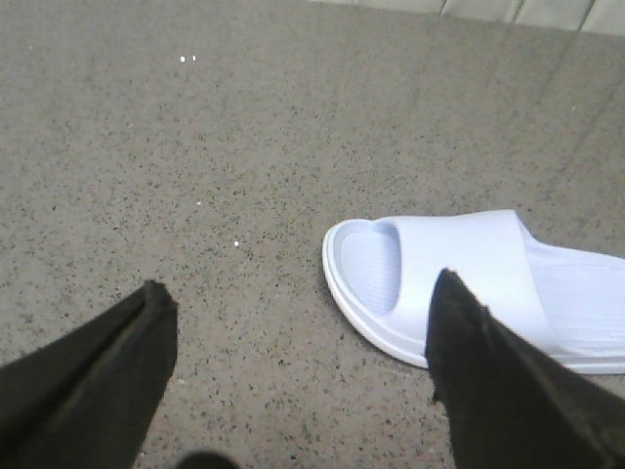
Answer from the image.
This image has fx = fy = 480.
Tell me if pixel [354, 416] is beyond 10 centimeters from the camera. True or false?
Answer: true
Is pixel [28, 384] more than 4 centimeters from where the picture was taken? True or false?
Answer: true
Which one's nearer, pixel [105, 270] or pixel [8, 417]?
Answer: That would be pixel [8, 417].
